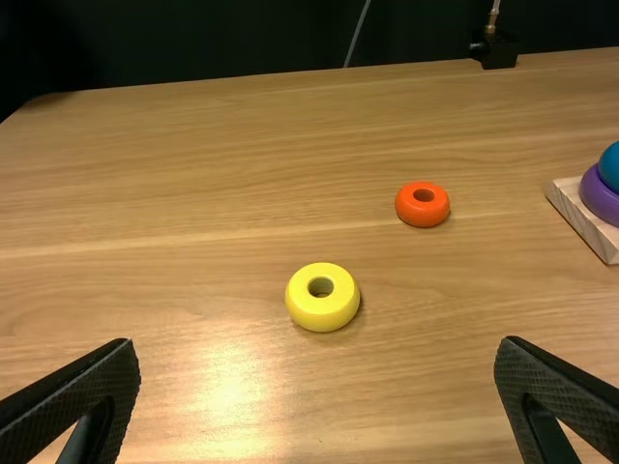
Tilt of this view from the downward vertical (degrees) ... 47
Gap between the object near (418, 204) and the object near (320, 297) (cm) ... 7.9
